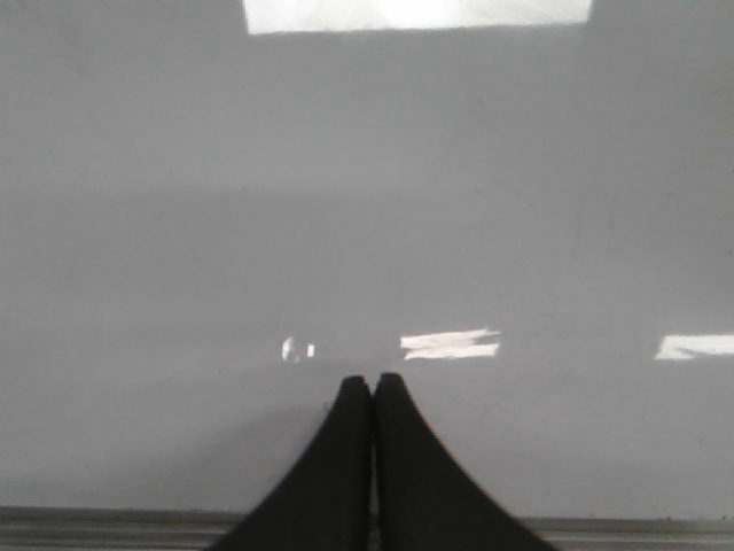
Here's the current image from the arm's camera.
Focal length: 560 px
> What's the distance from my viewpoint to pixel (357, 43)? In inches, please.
Looks like 6.1in.
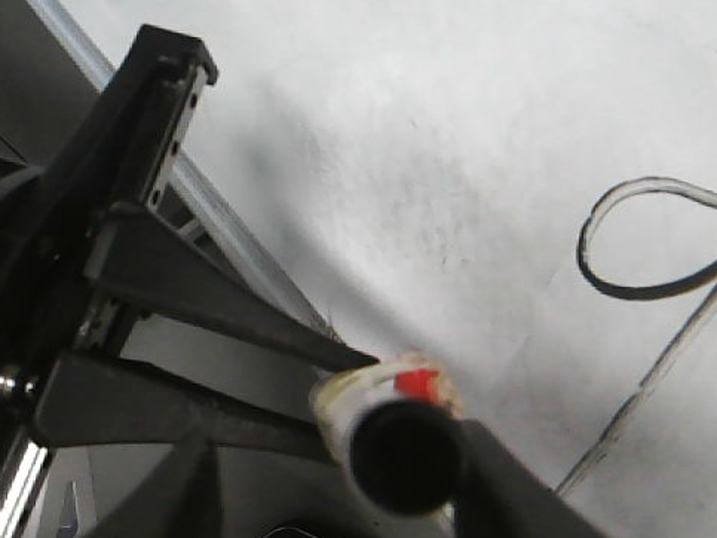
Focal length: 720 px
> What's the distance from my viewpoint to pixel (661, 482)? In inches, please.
Looks like 8.3in.
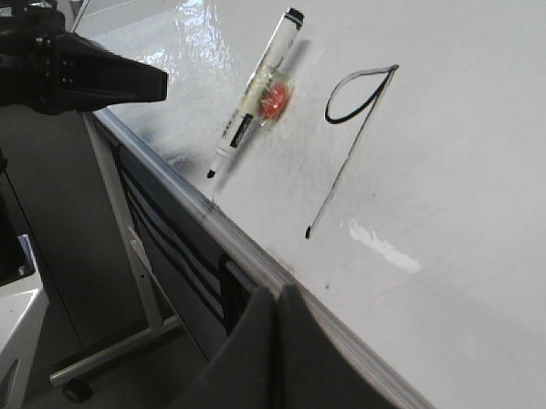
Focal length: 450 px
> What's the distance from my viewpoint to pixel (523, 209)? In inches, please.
Looks like 7.8in.
